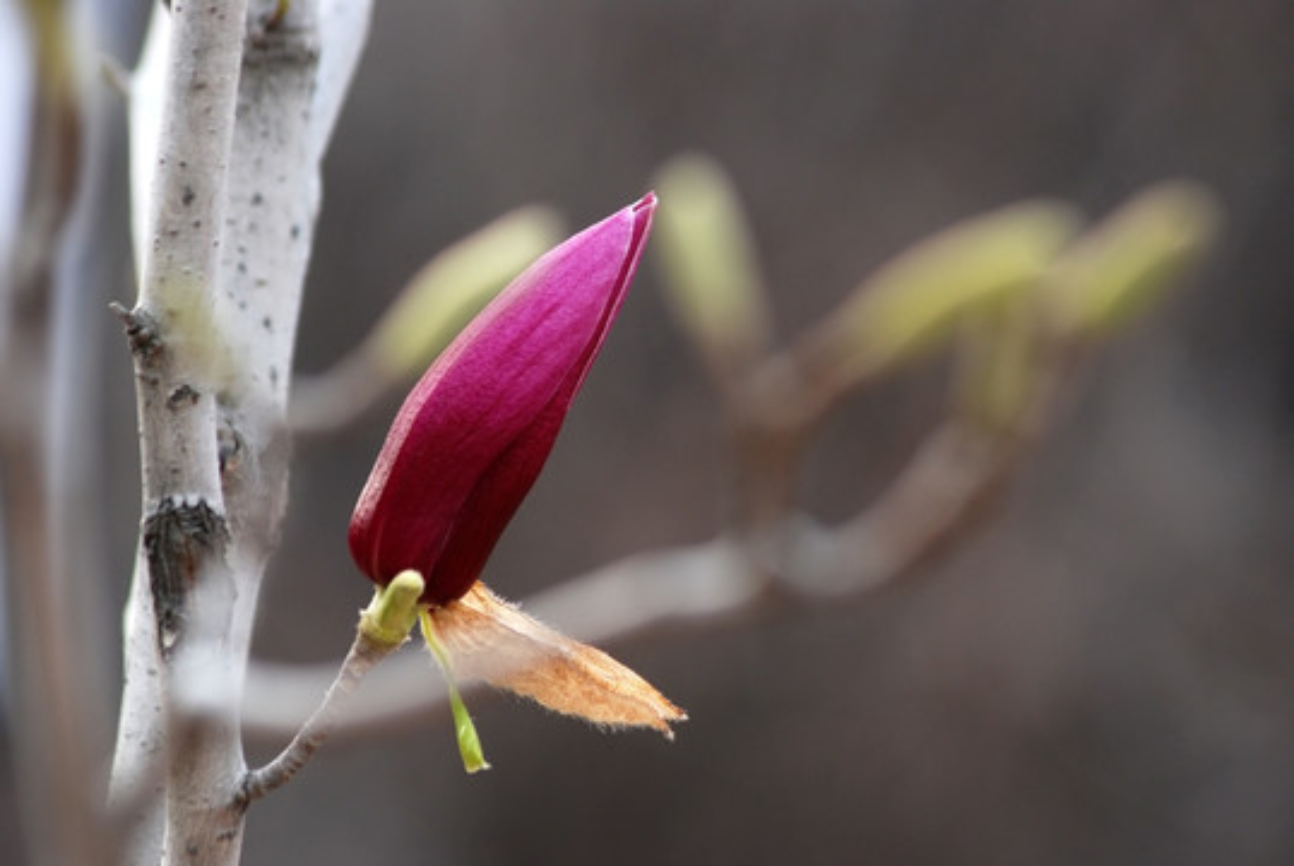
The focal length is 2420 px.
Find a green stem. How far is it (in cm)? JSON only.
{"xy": [455, 701], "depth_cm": 32.7}
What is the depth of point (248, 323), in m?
0.386
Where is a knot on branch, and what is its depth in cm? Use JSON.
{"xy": [179, 559], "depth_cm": 31.7}
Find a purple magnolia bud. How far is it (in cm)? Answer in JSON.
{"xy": [494, 412], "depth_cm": 32.7}
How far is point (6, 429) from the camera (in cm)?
37.5
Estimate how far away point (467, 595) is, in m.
0.337
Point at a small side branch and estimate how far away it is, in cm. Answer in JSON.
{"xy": [316, 720], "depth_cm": 31.6}
